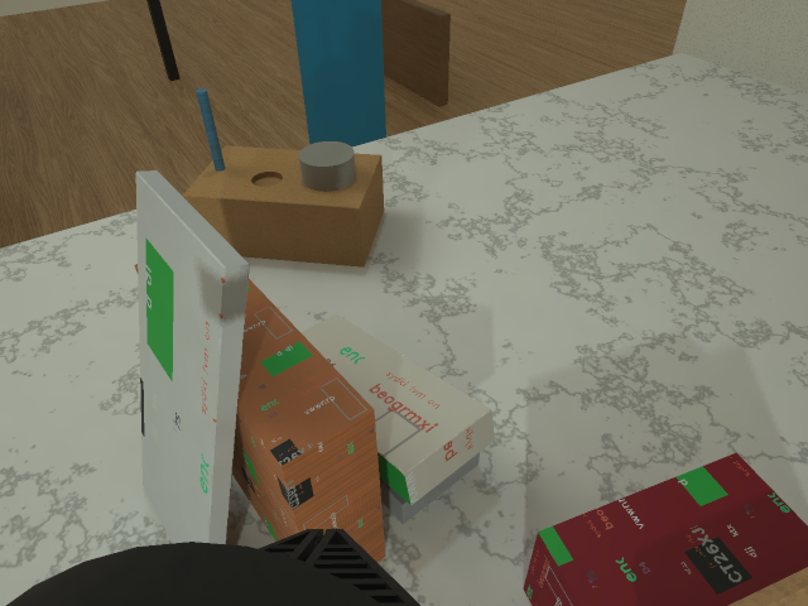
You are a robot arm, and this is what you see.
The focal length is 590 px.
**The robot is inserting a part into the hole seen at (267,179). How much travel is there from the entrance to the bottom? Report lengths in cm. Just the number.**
0.5

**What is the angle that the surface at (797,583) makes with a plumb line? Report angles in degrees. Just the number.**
48

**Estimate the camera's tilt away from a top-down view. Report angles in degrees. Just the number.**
49

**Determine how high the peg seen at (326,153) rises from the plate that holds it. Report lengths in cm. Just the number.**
2.0

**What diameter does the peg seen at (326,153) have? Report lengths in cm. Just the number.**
4.0

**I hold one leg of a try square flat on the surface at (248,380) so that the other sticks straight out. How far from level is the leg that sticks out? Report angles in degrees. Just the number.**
90

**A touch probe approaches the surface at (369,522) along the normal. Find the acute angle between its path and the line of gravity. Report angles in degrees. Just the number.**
90

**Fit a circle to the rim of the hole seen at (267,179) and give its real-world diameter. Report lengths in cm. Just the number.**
2.3

